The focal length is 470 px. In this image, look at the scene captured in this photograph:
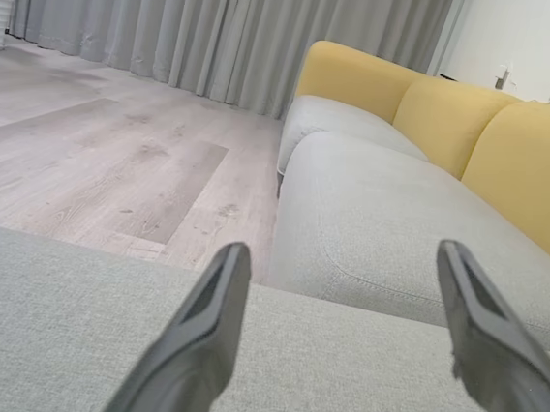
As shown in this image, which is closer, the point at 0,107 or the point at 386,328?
the point at 386,328

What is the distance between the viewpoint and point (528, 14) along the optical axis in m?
2.14

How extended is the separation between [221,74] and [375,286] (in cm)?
325.7

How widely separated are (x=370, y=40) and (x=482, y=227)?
2.92 metres

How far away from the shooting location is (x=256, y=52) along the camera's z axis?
3.58m

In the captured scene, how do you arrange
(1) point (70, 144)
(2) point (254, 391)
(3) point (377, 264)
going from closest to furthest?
(2) point (254, 391) < (3) point (377, 264) < (1) point (70, 144)

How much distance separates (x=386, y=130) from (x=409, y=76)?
2.575 ft

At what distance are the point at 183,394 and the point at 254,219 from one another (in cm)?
155.4

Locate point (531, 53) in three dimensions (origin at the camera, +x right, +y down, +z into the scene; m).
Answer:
(1.142, -0.689, 1.992)

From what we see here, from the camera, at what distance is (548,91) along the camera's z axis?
5.818ft

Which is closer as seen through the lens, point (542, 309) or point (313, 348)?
point (313, 348)

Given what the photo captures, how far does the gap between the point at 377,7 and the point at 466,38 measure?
2.702 feet

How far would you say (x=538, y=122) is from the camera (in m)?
1.28

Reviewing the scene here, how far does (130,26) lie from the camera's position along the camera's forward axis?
3.56 m

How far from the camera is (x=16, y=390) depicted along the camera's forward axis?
0.834 ft

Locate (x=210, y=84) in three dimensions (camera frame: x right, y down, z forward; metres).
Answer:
(-0.472, -0.912, 3.661)

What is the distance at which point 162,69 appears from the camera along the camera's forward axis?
3641 millimetres

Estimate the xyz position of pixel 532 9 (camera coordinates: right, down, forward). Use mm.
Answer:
(1218, -945, 2115)

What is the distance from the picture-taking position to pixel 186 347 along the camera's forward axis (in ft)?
0.26

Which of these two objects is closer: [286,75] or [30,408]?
[30,408]

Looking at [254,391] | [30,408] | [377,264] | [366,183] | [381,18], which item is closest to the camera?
[30,408]

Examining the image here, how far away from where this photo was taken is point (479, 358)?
7.3 centimetres

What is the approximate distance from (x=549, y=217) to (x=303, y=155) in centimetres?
66.4
